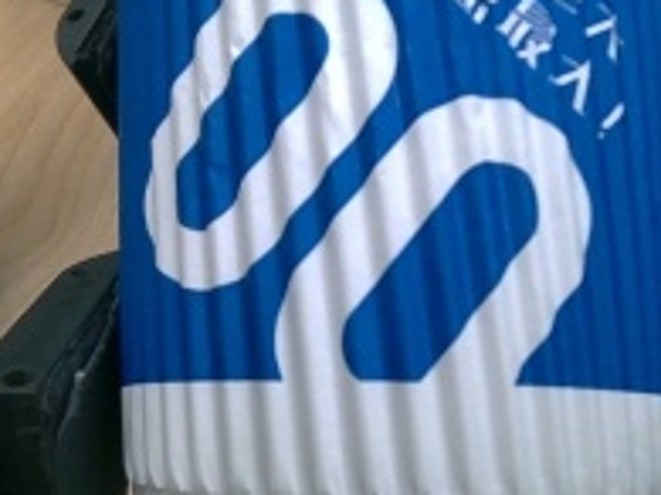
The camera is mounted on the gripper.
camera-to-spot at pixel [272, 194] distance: 2.4in
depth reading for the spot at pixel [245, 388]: 2.4in
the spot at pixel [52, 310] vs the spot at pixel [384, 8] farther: the spot at pixel [52, 310]
